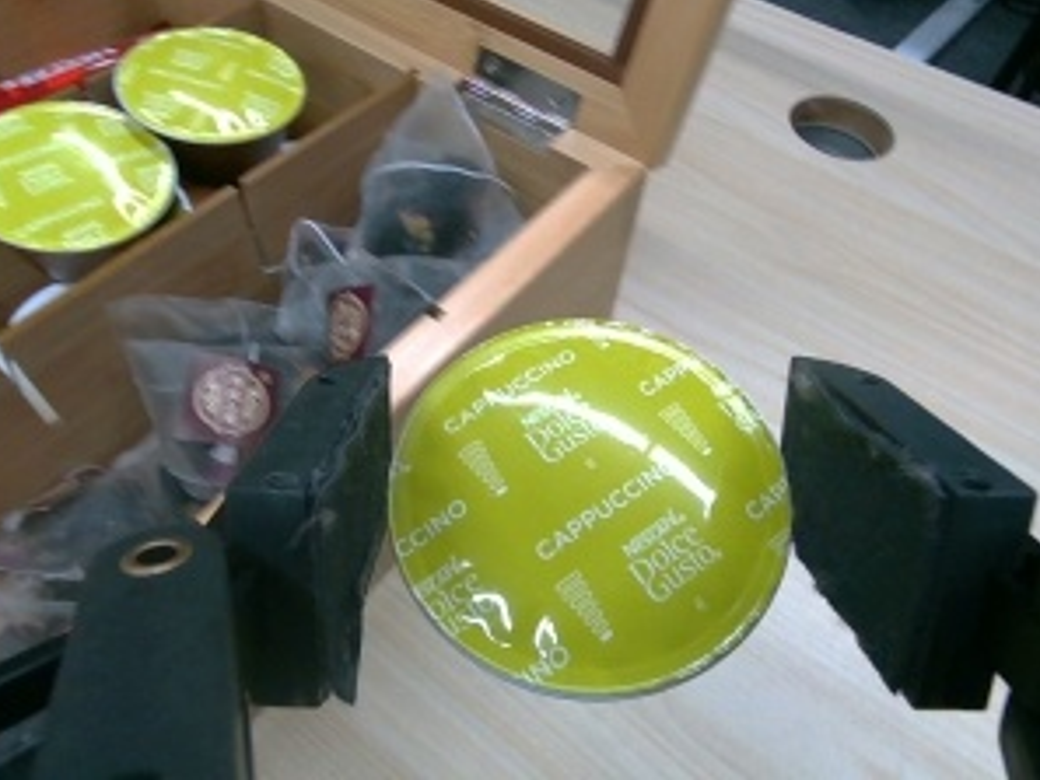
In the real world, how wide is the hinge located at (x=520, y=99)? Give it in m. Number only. 0.021
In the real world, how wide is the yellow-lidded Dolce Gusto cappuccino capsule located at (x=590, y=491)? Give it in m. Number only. 0.047
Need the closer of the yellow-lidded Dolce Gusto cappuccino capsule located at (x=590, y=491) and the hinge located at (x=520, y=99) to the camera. yellow-lidded Dolce Gusto cappuccino capsule
